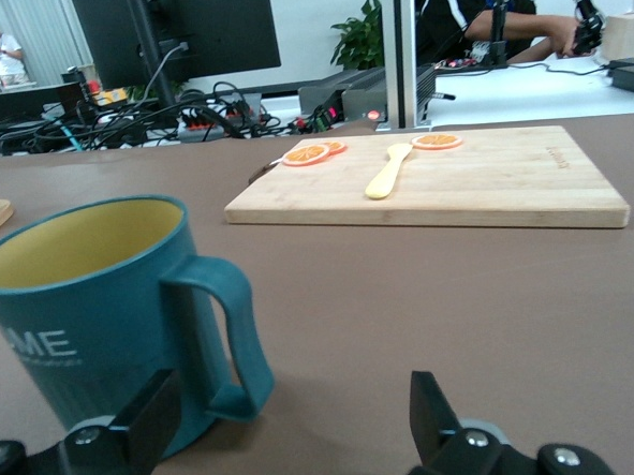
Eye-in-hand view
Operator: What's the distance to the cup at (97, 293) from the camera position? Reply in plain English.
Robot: Looks like 14 cm.
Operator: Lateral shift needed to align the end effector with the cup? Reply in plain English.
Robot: Estimate: 6 cm left.
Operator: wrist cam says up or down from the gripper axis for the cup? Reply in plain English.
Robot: Looks like up.
